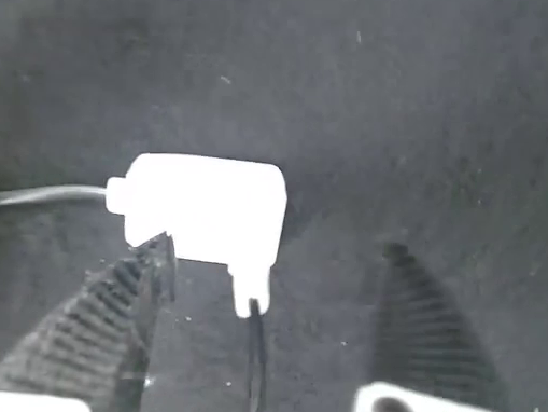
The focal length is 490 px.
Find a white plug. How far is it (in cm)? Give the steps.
Pixel: (220, 206)
Edges: (125, 218), (278, 244)
Size in pixels = sqrt((278 - 125)^2 + (244 - 218)^2) = 155 px
Physical size: about 5.2 cm
Distance from the camera = focal length * physical size / size in pixels = 490 * 5.2 / 155 = 16.4 cm
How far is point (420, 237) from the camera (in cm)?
17.0
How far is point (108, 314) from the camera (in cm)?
9.7
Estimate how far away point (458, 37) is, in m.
0.149
